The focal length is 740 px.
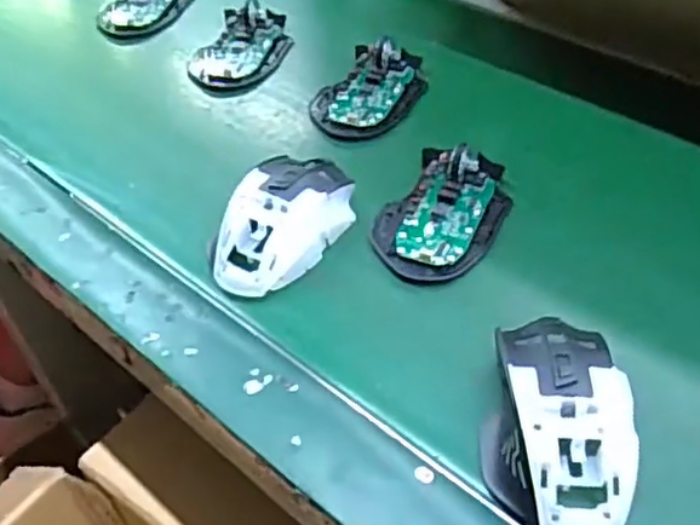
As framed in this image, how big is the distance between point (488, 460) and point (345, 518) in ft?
0.244

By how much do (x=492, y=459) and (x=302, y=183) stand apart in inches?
8.20

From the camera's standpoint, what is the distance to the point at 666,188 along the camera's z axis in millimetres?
498

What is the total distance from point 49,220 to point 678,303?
40.5 cm

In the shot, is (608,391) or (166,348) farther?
(166,348)

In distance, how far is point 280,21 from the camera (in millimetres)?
663

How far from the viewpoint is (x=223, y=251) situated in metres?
0.454

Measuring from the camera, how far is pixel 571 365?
0.359m

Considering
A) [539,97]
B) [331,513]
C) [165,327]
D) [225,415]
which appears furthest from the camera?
[539,97]

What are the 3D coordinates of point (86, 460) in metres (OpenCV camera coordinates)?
(-0.189, 0.142, 0.528)

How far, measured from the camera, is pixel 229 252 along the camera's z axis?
1.489 ft

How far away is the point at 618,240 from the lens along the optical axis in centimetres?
46.4

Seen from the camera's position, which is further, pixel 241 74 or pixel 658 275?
pixel 241 74

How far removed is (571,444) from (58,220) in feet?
1.176

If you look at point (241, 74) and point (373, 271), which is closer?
point (373, 271)

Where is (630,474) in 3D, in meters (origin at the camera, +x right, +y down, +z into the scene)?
(0.130, 0.099, 0.341)

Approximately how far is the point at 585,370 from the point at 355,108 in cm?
28.6

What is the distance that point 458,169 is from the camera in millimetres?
490

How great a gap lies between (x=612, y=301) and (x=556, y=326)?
52 millimetres

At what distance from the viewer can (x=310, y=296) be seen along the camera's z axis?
0.445 m

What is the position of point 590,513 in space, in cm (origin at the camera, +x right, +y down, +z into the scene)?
(10.9, 11.4, 33.4)

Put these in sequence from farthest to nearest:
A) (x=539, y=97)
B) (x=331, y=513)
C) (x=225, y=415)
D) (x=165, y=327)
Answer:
(x=539, y=97) > (x=165, y=327) > (x=225, y=415) > (x=331, y=513)

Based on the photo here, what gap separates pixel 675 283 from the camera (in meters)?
0.433
